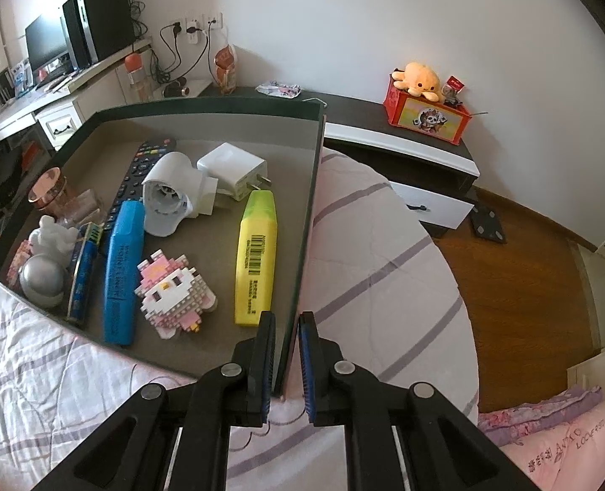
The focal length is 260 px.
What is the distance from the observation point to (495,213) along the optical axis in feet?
4.186

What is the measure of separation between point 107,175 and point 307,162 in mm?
219

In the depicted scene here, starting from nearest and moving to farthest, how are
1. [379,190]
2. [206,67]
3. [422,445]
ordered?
[422,445]
[379,190]
[206,67]

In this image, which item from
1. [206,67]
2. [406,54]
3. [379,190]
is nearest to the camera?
[379,190]

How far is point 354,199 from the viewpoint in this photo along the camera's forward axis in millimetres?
221

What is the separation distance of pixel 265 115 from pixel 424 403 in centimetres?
25.1

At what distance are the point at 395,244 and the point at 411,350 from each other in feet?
0.275

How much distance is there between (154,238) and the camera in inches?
7.14

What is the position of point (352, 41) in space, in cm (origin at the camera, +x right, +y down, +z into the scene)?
(21.9, -82.7, 79.8)

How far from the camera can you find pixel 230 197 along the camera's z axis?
209 millimetres

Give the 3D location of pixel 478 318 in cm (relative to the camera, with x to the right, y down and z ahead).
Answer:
(77.8, 30.9, 92.0)

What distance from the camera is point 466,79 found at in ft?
2.661

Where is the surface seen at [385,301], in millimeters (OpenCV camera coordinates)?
(58, 39, 172)

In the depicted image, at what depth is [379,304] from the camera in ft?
0.561

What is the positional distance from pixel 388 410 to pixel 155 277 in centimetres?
14.5

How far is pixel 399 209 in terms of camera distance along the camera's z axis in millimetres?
222

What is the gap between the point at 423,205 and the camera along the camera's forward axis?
986 mm

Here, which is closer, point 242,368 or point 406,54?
point 242,368

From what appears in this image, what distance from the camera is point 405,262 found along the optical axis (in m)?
0.191

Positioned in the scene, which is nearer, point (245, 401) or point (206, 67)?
point (245, 401)

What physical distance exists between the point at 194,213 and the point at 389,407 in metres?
0.176
